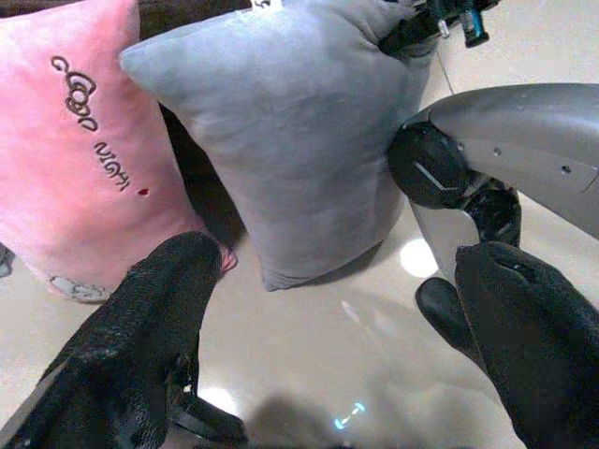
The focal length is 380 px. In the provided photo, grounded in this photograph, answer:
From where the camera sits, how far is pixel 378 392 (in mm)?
554

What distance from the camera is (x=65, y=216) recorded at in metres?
0.374

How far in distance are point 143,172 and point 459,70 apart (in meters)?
0.688

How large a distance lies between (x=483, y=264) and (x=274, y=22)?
24.2cm

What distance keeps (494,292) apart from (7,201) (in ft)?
1.401

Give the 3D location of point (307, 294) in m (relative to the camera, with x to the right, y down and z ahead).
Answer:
(0.007, 0.110, 0.609)

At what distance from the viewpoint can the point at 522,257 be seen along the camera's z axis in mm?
85

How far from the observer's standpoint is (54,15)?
29.3cm

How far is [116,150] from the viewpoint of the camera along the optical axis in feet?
1.140

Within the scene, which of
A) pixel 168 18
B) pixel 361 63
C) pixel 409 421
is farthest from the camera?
pixel 409 421

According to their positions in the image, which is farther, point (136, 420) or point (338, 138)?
point (338, 138)

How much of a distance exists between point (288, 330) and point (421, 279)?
235 mm

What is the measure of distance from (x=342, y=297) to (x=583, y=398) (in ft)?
1.823

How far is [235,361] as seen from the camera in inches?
22.20

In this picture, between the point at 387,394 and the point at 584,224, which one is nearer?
the point at 584,224

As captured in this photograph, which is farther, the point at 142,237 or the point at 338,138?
the point at 142,237

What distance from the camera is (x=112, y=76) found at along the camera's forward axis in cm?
31.2

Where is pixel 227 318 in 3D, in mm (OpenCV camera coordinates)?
(-116, 144, 589)

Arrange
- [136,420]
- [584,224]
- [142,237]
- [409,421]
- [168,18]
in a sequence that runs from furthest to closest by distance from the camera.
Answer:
1. [409,421]
2. [142,237]
3. [168,18]
4. [584,224]
5. [136,420]

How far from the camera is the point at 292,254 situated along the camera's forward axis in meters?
0.500

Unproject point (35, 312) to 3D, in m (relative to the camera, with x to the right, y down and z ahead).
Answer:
(-0.406, 0.132, 0.574)

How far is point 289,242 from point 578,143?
0.306m

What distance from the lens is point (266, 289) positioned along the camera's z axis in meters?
0.608
